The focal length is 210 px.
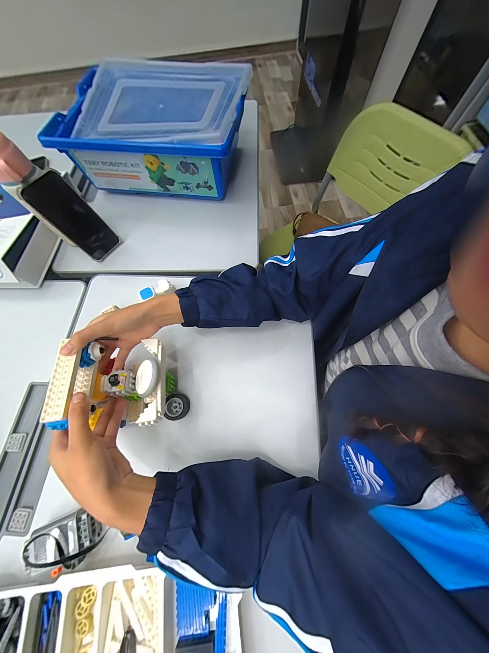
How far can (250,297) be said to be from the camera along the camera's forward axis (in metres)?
0.33

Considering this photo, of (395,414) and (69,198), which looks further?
(69,198)

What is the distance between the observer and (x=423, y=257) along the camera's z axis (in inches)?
7.04

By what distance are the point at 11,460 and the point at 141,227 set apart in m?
0.52

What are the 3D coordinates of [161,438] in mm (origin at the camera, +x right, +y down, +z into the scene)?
(-141, 191, 351)

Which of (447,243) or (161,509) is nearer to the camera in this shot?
(447,243)

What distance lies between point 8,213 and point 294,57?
100.52 inches

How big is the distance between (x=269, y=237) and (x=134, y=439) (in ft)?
2.55

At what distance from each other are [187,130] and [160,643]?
2.664 ft

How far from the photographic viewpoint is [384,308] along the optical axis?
0.691 ft

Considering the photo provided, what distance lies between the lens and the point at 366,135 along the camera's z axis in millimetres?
705

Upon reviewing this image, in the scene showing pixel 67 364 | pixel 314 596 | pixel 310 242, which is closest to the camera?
pixel 314 596

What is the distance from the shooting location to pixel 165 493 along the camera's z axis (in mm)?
231

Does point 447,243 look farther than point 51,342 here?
No

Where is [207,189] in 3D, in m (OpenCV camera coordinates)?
(-0.088, -0.329, 0.497)

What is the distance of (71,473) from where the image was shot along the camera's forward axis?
0.21 m

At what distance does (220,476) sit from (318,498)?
0.12m

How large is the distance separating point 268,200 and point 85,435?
1534 mm

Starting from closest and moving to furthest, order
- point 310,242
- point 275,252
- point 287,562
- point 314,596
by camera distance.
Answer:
point 314,596
point 287,562
point 310,242
point 275,252

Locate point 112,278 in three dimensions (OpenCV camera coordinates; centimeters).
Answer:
(-29.8, -10.8, 46.5)

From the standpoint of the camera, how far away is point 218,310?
335 mm

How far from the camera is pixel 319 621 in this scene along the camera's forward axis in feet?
0.66

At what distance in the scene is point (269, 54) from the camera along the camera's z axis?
153.6 centimetres
